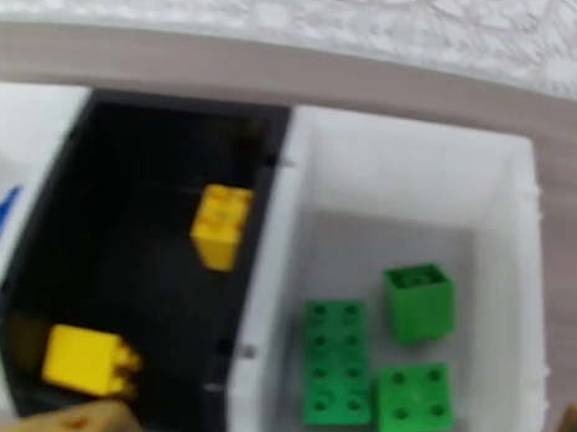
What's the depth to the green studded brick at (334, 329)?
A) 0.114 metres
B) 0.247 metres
B
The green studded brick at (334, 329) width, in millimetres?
31 millimetres.
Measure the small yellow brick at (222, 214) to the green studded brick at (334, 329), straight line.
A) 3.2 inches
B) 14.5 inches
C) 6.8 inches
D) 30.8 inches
A
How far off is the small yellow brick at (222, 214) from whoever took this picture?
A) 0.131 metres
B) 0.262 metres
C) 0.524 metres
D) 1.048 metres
B
